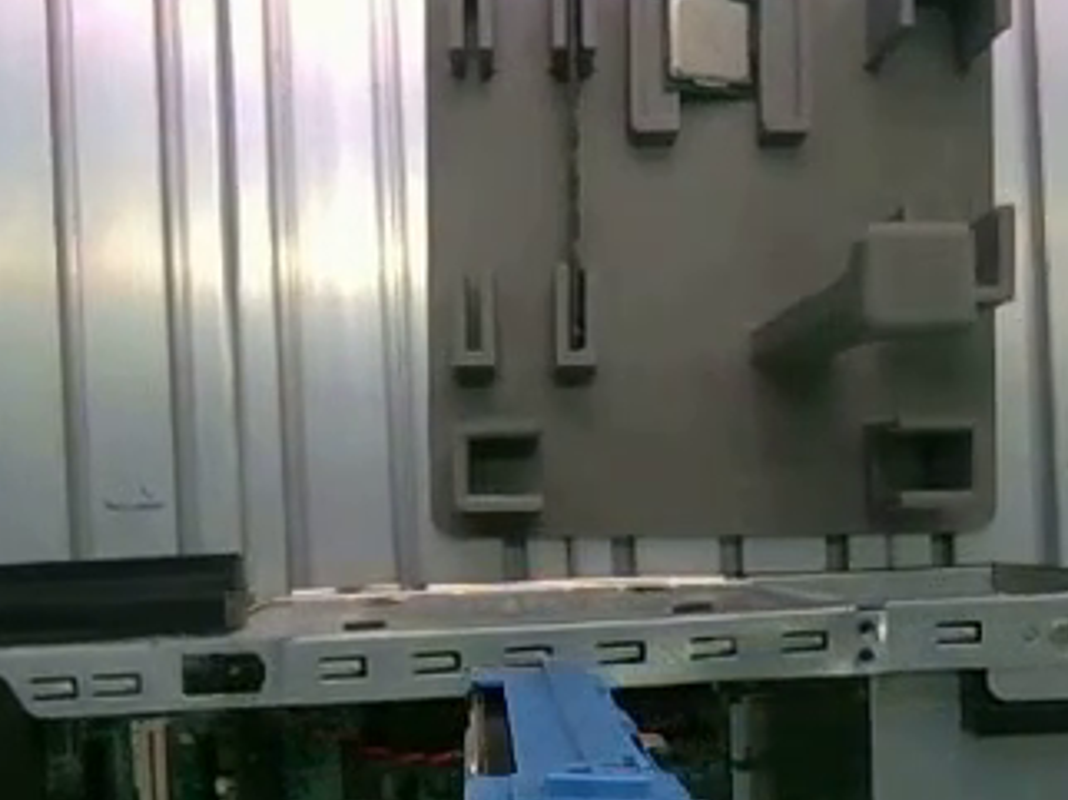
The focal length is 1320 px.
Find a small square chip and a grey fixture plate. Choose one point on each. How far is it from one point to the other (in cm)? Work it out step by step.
Small square chip: pixel (704, 34), depth ~ 47.0 cm
Grey fixture plate: pixel (721, 376), depth ~ 48.2 cm
Difference in the image plane ~ 12.1 cm
Depth difference = 48.2 - 47.0 = 1.2 cm
Distance = sqrt(difference in the image plane**2 + depth difference**2) = sqrt(12.1**2 + 1.2**2) = 12.2 cm
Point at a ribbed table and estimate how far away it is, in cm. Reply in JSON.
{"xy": [107, 207], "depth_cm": 48.4}
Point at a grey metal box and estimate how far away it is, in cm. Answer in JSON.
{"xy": [1033, 771], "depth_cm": 33.1}
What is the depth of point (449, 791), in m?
0.468
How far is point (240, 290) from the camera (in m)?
0.485
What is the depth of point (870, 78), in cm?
48.0
